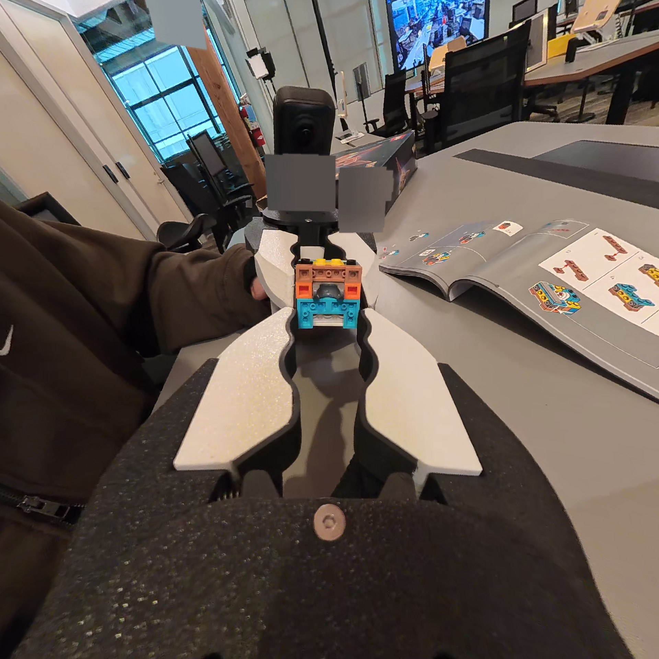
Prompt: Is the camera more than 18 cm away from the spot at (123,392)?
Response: yes

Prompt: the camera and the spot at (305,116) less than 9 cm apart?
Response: no

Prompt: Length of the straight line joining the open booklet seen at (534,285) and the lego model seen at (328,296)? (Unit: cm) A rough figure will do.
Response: approx. 18 cm

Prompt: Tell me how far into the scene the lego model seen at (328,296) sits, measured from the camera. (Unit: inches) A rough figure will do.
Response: approx. 5 in

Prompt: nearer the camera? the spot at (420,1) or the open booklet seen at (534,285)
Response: the open booklet seen at (534,285)

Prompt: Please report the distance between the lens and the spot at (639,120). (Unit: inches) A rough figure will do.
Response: approx. 98 in

